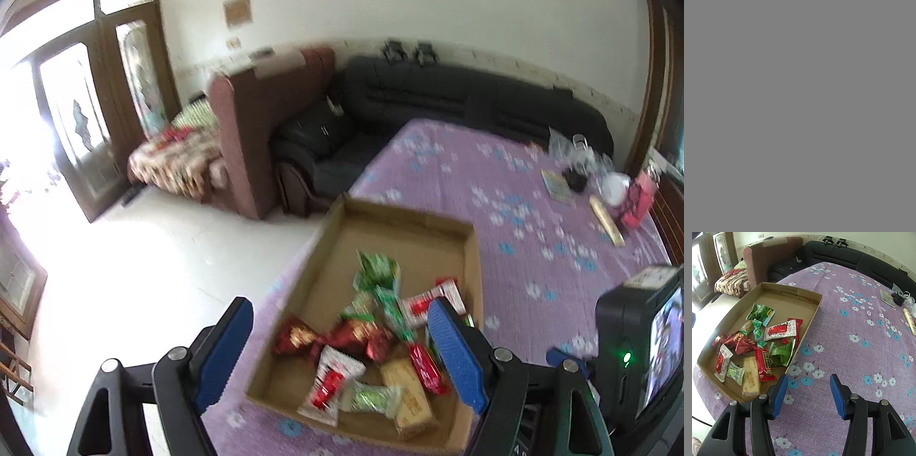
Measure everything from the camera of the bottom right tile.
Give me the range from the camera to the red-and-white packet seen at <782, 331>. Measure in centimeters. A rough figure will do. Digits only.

21

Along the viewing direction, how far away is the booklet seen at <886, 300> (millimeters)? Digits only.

333

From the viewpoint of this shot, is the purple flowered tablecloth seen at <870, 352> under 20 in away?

Yep

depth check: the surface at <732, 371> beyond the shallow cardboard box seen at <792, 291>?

Nope

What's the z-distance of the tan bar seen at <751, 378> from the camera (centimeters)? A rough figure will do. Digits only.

17

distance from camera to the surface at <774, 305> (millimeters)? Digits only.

272

